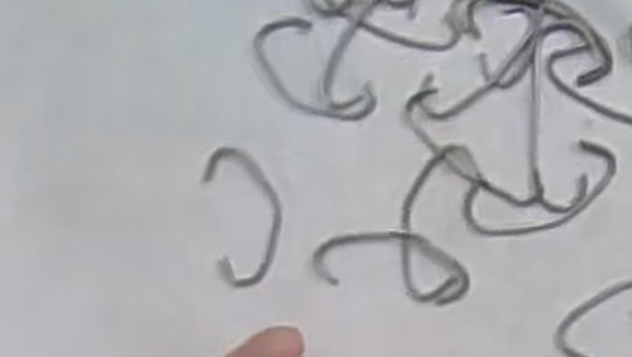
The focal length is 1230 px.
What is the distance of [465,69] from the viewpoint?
30.7 centimetres

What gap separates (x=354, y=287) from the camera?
0.304 metres

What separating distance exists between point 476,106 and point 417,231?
1.36 inches

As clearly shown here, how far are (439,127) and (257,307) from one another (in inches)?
2.50

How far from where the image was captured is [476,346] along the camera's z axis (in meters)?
0.298

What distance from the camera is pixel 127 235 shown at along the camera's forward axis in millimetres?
316

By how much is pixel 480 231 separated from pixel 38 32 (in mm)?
125

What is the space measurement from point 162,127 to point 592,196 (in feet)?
0.360

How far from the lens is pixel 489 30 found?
308mm

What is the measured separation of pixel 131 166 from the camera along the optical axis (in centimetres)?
31.9

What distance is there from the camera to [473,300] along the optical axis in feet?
0.982

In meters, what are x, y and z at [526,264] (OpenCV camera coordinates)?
(0.052, 0.021, 0.299)

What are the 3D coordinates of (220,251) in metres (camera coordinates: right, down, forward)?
(-0.024, 0.018, 0.311)

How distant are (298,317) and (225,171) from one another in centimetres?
4.1

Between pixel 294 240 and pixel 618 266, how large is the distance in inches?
3.15

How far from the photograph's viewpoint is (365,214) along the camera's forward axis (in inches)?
12.04

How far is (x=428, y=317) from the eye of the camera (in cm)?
30.0

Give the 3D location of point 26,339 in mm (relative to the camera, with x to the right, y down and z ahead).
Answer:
(-72, 40, 315)
